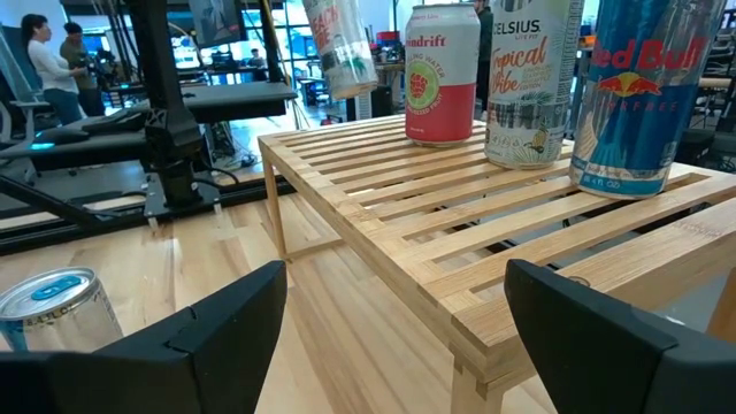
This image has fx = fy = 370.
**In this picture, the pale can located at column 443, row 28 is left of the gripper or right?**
Right.

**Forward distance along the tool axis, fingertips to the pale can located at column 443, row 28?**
Approx. 24.4cm.

